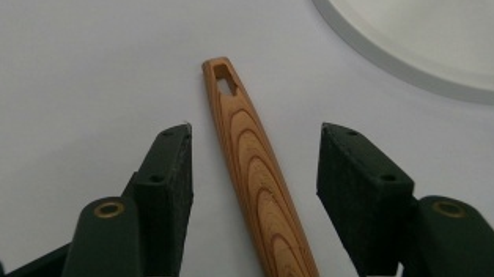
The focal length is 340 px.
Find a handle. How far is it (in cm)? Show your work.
Position in the image: (257, 172)
Endpoints: (234, 186), (278, 170)
Span in the image = sqrt((278 - 234)^2 + (186 - 170)^2) = 47 px
True span ≈ 2.1 cm
Depth = focal length * true span / span in the image = 340 * 2.1 / 47 = 15.2 cm
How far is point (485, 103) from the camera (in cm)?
18.9
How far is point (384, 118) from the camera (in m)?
0.18
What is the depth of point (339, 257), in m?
0.15
